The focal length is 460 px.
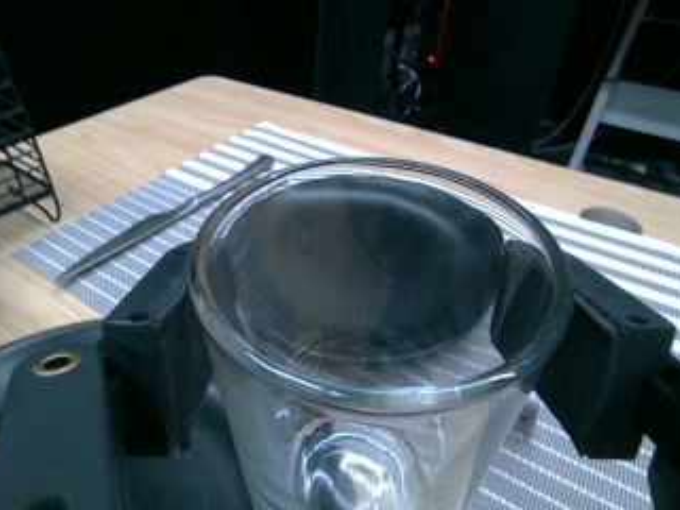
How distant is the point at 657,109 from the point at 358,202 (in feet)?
5.840

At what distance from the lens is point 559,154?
181.0 cm

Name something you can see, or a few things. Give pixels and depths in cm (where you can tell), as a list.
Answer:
- glass [377, 319]
- table [141, 137]: 49.7 cm

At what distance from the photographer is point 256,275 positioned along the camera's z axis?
11.1 cm

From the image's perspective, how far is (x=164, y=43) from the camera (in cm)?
128.9

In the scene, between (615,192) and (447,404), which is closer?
(447,404)

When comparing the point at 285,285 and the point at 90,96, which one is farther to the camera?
the point at 90,96

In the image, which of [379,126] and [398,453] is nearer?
[398,453]

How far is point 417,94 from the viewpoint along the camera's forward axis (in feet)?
6.014

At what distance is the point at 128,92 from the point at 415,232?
1344 millimetres

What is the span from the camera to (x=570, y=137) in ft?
5.952

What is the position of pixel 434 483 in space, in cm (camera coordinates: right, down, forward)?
(1.5, 3.7, 7.5)

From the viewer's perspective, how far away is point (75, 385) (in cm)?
6.0

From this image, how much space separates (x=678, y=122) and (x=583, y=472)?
1676 millimetres

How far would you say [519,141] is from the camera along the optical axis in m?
1.603

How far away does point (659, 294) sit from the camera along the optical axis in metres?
0.332

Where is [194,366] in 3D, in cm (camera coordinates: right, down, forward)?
(-2.7, 2.0, 8.3)

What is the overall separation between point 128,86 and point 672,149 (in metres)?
1.937
